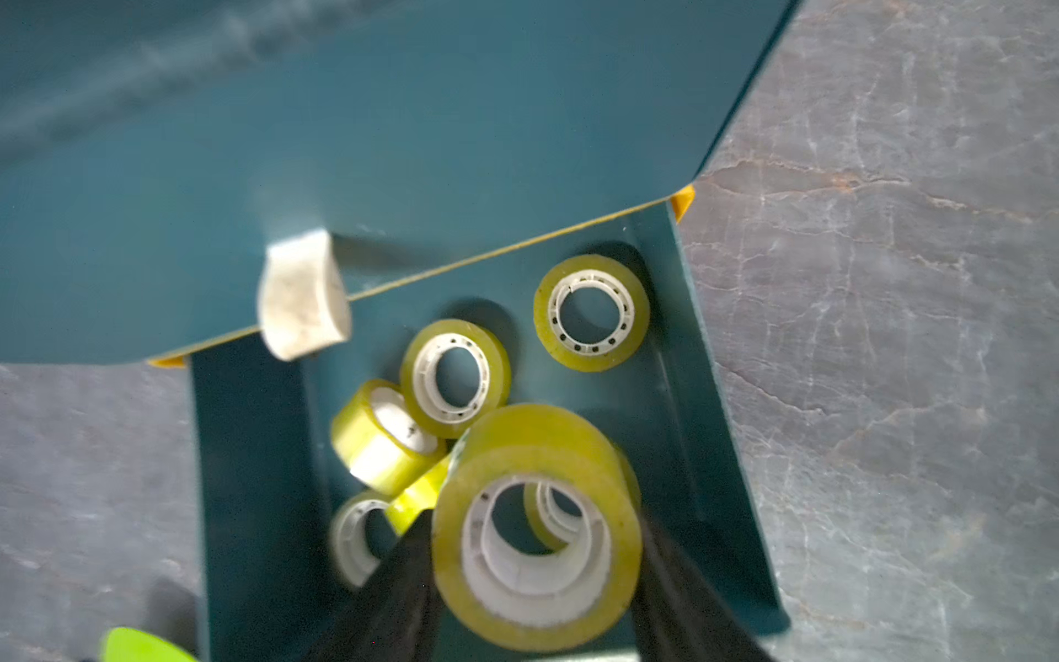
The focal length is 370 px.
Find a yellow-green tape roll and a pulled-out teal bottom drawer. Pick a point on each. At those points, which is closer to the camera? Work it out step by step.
Yellow-green tape roll: pixel (531, 603), depth ≈ 7.9 cm
Pulled-out teal bottom drawer: pixel (277, 481), depth ≈ 16.1 cm
Compare the depths: 7.9 < 16.1
Answer: yellow-green tape roll
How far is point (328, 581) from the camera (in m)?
0.178
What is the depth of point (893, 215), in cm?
16.8
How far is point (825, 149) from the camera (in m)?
0.176
